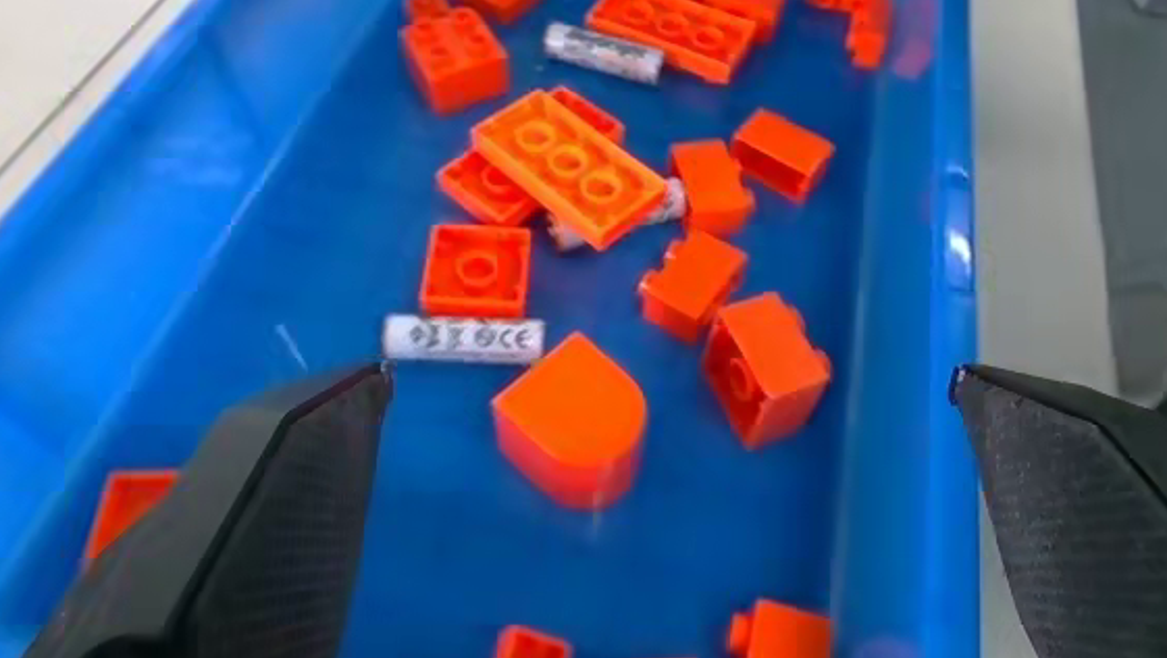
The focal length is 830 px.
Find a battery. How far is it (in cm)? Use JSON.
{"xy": [600, 53], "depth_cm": 29.9}
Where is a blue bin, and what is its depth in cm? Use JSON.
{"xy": [219, 242], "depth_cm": 25.2}
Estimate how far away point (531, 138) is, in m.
0.26
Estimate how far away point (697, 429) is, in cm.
22.7
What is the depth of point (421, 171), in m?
0.28
